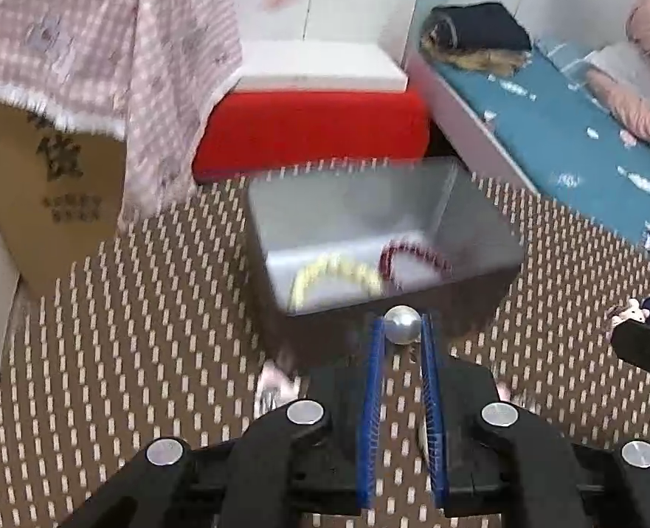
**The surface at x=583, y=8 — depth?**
Around 57.6 inches.

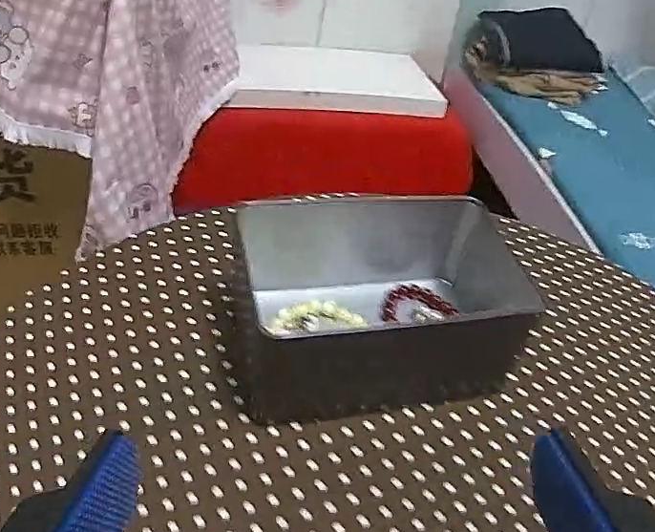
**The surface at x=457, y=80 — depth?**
Around 62.3 inches.

